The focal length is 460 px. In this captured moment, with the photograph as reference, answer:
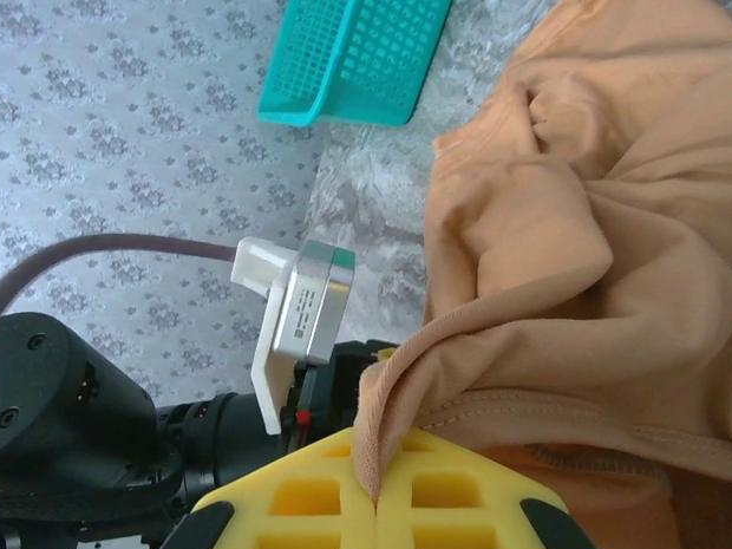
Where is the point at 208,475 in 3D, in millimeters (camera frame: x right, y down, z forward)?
(-67, 86, 196)

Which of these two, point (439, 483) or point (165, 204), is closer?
point (439, 483)

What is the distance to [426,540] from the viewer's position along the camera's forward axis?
0.058 m

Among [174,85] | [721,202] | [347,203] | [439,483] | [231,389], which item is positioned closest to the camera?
[439,483]

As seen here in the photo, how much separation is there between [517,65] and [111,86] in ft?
1.938

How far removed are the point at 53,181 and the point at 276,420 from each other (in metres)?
0.614

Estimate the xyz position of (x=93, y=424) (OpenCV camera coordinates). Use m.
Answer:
(-0.093, 0.051, 0.157)

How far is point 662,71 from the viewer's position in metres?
0.205

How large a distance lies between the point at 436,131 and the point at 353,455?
1.255 feet

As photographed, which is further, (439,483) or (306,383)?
(306,383)

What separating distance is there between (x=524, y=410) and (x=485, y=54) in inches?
13.43

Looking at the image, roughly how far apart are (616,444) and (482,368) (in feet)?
0.199

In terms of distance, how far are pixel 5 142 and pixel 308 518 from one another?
0.743m

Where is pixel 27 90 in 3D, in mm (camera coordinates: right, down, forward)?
(-446, -243, 605)

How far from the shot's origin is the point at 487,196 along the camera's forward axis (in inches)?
8.24

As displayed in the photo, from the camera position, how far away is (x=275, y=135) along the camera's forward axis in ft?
2.435

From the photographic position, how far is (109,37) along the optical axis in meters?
0.635

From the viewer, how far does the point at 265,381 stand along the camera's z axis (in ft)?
0.621

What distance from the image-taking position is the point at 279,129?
74.4cm

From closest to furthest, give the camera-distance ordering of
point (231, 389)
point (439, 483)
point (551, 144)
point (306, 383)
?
1. point (439, 483)
2. point (306, 383)
3. point (551, 144)
4. point (231, 389)

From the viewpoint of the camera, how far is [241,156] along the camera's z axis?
0.725m

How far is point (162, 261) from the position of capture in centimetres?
69.7

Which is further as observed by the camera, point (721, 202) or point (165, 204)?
point (165, 204)
